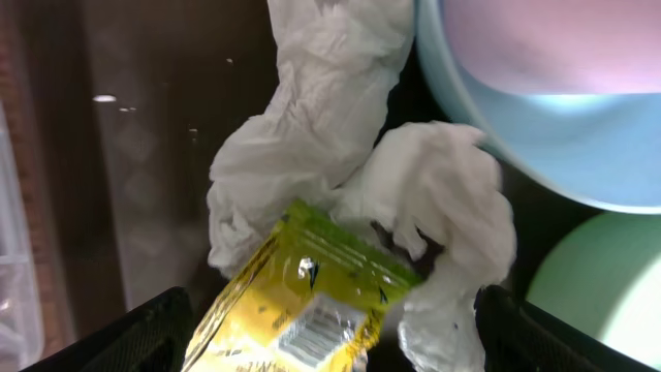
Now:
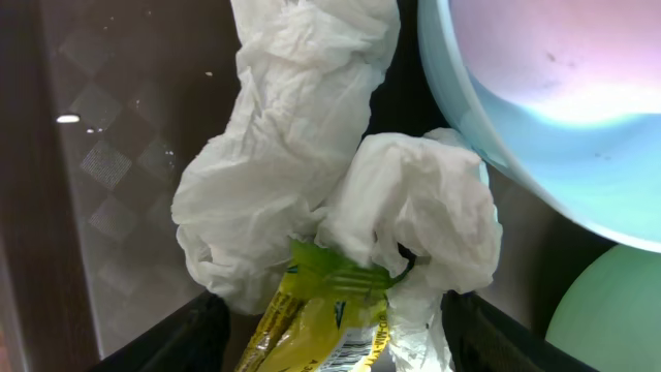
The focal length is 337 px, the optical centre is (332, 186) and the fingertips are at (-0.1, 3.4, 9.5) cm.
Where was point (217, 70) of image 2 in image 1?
[236, 58]
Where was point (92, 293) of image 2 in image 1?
[122, 251]
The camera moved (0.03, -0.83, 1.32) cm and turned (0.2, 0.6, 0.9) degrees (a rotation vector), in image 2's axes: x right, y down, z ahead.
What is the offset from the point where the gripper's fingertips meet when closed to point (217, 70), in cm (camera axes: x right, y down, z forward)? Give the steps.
In image 1: (236, 58)
Lens distortion: small
Corrected for the turn = (236, 58) rotated by (-0.2, -0.6, -0.9) degrees = (230, 61)
Shift in x = 230 - 217 = 13 px
Pixels from centre = 230 - 332 = -102 px
Depth = (focal length · move right - pixels from centre · move ahead) / shift = (337 · 0.03 - (-102) · 1.32) / 13 = (10.11 - (-134.64)) / 13 = 144.75 / 13 = 11.1 cm
Right of the camera = (x - centre x) · depth / focal length = (217 - 332) · 11.1 / 337 = -3.8 cm
Down from the camera = (y - centre y) · depth / focal length = (70 - 186) · 11.1 / 337 = -3.8 cm
From the fingertips = (right, down, depth) - fingertips = (-3.8, -3.8, 11.1) - (-0.1, 3.4, 9.5) = (-3.7, -7.2, 1.6) cm
If I closed now, would that point be between the fingertips? no
